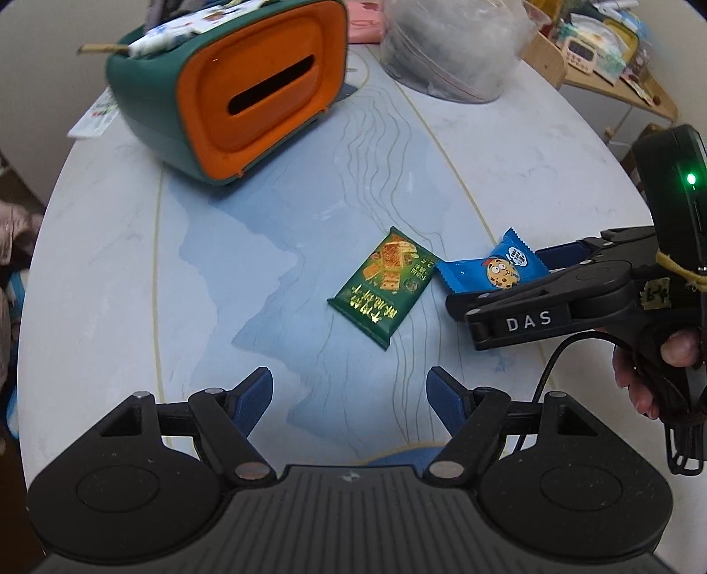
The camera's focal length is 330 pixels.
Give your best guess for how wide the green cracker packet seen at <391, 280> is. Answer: about 4.7 centimetres
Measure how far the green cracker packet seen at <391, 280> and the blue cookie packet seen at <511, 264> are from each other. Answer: about 9.1 centimetres
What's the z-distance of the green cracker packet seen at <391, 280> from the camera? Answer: about 23.7 centimetres
